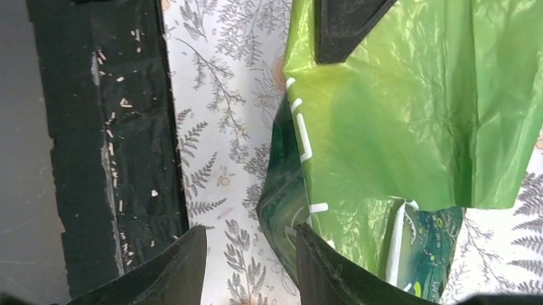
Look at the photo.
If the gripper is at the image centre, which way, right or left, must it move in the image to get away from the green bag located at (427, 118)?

left

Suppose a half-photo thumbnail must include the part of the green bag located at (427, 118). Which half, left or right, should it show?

right

